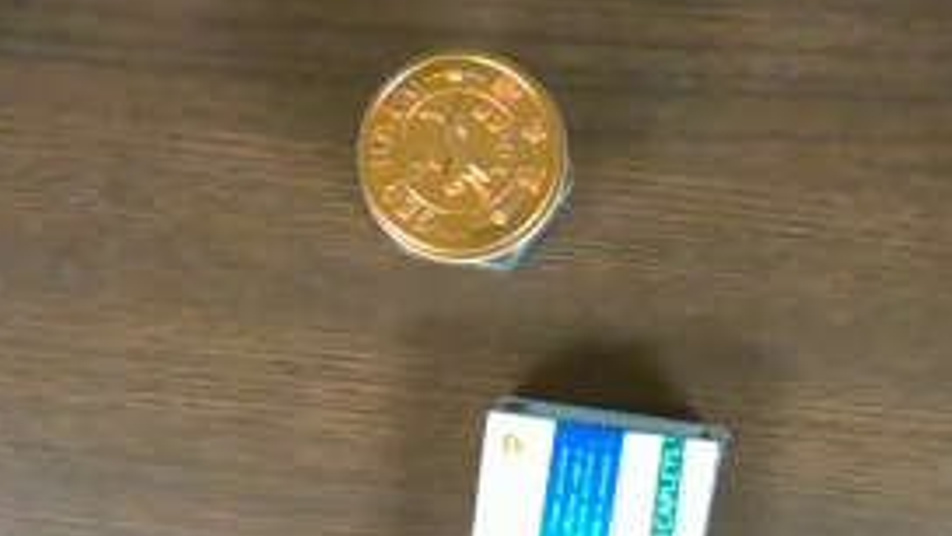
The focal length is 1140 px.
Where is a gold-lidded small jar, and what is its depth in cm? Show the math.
Position in the image: (460, 141)
Endpoints: (463, 50), (463, 264)
Size in pixels = 264 - 50 = 214 px
True size ≈ 4.0 cm
Depth = focal length · true size / size in pixels = 1140 · 4.0 / 214 = 21.3 cm
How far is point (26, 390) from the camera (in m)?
0.261
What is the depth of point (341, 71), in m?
0.263
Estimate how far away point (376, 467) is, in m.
0.264
